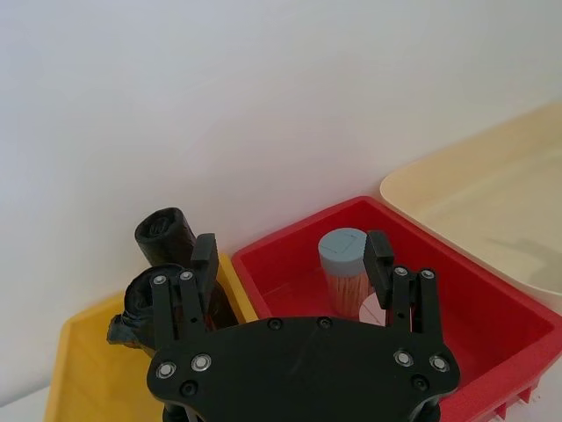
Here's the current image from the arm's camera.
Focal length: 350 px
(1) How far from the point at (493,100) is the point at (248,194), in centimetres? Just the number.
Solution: 36.2
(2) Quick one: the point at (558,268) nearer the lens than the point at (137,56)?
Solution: No.
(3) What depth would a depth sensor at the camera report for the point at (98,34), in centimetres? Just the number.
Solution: 27.1
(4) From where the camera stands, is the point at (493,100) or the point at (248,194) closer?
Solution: point at (248,194)
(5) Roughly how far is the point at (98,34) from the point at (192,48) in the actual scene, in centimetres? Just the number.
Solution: 7.4
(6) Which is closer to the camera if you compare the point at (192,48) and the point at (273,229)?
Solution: point at (192,48)
